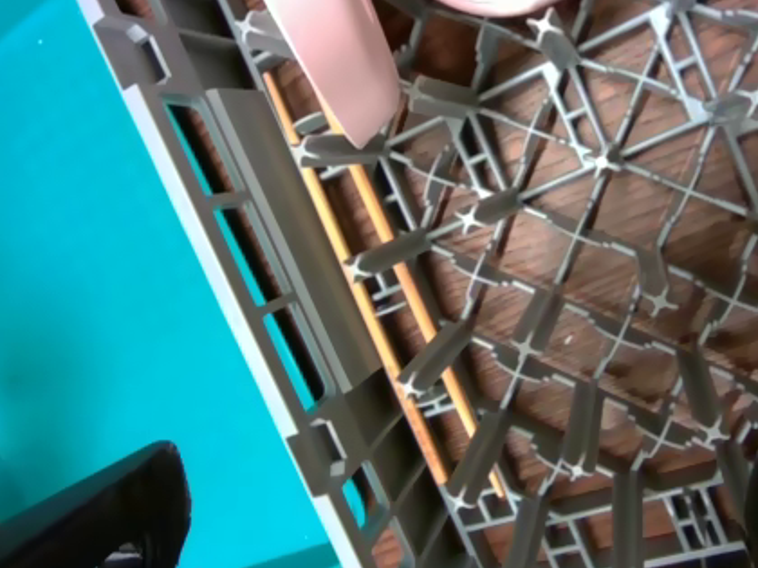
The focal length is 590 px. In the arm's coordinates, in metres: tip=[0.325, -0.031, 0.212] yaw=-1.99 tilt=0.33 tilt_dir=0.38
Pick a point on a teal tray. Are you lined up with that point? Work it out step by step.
Teal tray: pixel (58, 320)
Going straight down, the gripper lands at: (566, 250)
Gap right in the picture ≈ -0.345 m
Gap up in the picture ≈ -0.066 m
Picture right, in the arm's axes = (cos(yaw), sin(yaw)) = (cos(-1.99), sin(-1.99)) = (-0.407, -0.913)
Picture up, in the arm's axes = (-sin(yaw), cos(yaw)) = (0.913, -0.407)
Move = gap right · picture right + gap up · picture up = -0.345 · (-0.407, -0.913) + (-0.066) · (0.913, -0.407) = (0.080, 0.342) m
Target = tip + move = (0.325, -0.031) + (0.080, 0.342) = (0.405, 0.311) m
Length of the move = √(0.080² + 0.342²) = 0.351 m
Lined up (within 0.02 m)? 0.351 ≥ 0.02, so no
